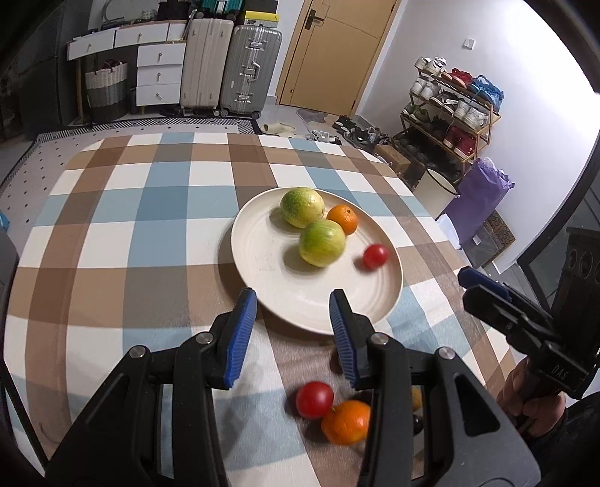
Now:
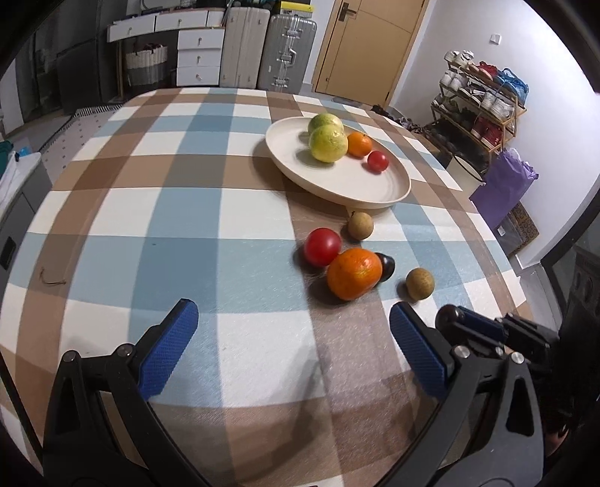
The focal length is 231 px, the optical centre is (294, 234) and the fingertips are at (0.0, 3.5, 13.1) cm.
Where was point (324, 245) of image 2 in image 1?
[316, 400]
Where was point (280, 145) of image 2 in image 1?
[250, 239]
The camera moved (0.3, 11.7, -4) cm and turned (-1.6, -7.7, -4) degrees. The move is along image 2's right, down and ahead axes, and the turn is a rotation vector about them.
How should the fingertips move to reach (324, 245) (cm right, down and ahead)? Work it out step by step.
Same point in image 1: (316, 400)
Lens distortion: too large to triangulate
Estimated depth ≈ 17.7 cm
Right of the camera = (x - centre x) × depth / focal length = (324 - 294) × 17.7 / 231 = 2.3 cm
Down from the camera = (y - centre y) × depth / focal length = (245 - 234) × 17.7 / 231 = 0.8 cm
Offset = (right, down, depth) - fingertips = (2.3, 0.8, 17.7) - (0.0, 3.5, 13.1) = (2.3, -2.7, 4.6) cm
If I closed now, would that point be between the fingertips? no
